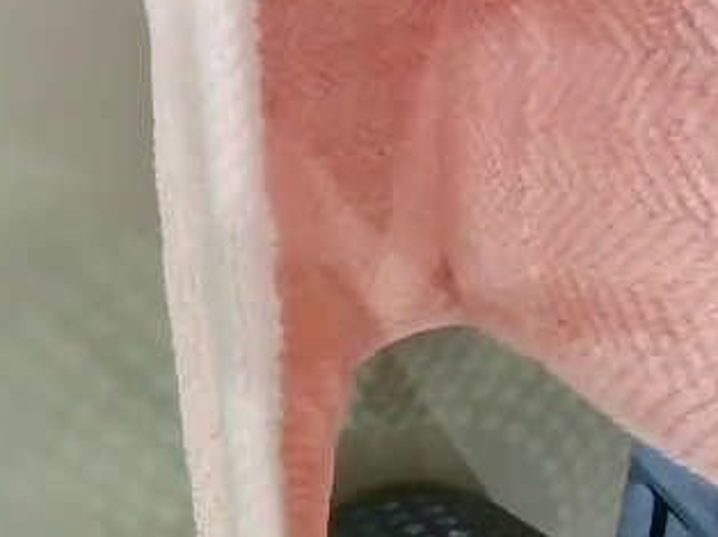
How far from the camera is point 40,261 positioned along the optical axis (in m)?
0.437

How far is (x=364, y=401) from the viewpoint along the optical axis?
0.503 metres

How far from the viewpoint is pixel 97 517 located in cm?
46.5

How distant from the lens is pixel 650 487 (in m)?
1.523

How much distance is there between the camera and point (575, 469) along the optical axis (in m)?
0.555

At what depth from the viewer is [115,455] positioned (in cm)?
46.3

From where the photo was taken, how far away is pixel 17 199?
42.9 centimetres

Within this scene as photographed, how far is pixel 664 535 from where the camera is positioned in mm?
1421

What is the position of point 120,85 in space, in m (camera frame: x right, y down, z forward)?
(-0.128, -0.103, 0.437)

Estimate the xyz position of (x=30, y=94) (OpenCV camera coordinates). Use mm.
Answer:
(-176, -100, 423)

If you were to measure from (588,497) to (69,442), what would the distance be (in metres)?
0.358

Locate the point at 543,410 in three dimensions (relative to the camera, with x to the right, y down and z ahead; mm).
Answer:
(125, 91, 540)

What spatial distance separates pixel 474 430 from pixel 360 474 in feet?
0.263

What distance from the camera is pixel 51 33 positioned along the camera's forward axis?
0.422 m
